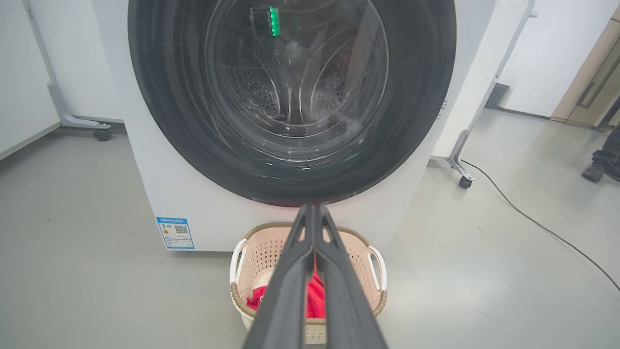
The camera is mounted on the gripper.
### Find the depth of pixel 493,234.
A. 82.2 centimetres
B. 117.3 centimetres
A.

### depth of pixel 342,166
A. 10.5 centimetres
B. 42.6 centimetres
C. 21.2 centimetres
B.

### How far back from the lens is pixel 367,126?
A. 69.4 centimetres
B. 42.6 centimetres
B.

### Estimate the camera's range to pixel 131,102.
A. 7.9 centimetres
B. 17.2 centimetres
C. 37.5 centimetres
C.

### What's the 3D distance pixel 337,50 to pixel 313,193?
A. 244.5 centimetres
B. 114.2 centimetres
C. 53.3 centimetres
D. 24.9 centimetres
D.

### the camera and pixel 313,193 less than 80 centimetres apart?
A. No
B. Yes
B.

